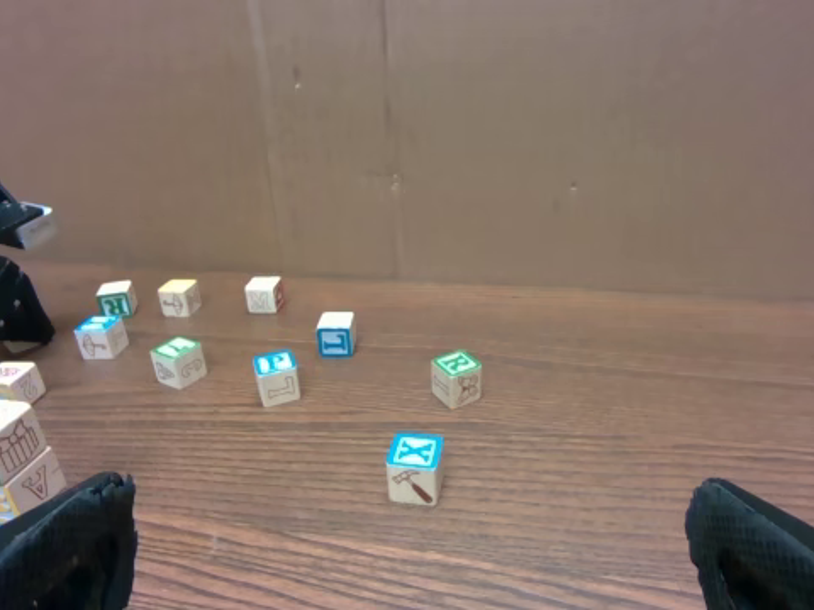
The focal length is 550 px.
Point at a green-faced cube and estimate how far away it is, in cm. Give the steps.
Position in the image: (455, 366)
Endpoints: (457, 351), (457, 407)
Size in pixels = 407 - 351 = 56 px
True size: about 4.2 cm
Depth = focal length * true size / size in pixels = 550 * 4.2 / 56 = 41.2 cm
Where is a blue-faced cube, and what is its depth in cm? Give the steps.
Position in the image: (414, 458)
Endpoints: (413, 503), (416, 432)
Size in pixels = sqrt((416 - 413)^2 + (503 - 432)^2) = 71 px
True size: about 4.2 cm
Depth = focal length * true size / size in pixels = 550 * 4.2 / 71 = 32.5 cm
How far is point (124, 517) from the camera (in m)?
0.087
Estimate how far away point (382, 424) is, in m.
0.404
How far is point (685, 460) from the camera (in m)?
0.361
